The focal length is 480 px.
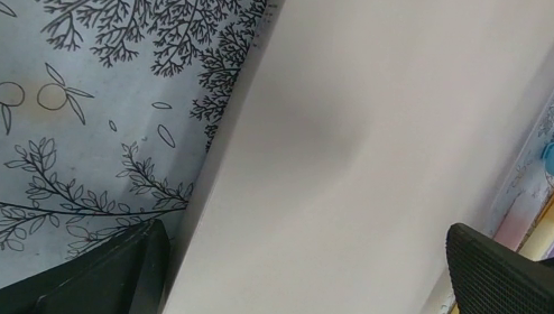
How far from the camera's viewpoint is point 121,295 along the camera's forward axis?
11.5 centimetres

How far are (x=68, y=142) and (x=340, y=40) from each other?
0.086 metres

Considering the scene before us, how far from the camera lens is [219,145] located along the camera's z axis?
150mm

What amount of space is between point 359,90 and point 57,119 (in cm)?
9.8

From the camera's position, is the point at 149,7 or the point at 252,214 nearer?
the point at 149,7

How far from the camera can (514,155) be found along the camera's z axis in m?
0.292

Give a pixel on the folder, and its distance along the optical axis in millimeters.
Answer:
(371, 150), 191 millimeters

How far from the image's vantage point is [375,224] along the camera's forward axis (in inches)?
8.54

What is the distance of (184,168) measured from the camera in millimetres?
152

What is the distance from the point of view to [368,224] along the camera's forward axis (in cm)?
21.3

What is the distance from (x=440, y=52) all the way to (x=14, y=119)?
5.98 inches

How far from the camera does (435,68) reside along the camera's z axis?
19.5cm

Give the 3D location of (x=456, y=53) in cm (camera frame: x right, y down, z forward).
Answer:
(7.7, -4.4, 20.0)

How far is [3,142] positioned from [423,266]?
0.733 ft

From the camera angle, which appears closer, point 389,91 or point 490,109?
point 389,91

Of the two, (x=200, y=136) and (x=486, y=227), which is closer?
(x=200, y=136)

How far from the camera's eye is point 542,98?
0.281 meters

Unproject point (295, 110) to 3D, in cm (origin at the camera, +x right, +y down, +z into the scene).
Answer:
(0.6, -1.5, 15.8)
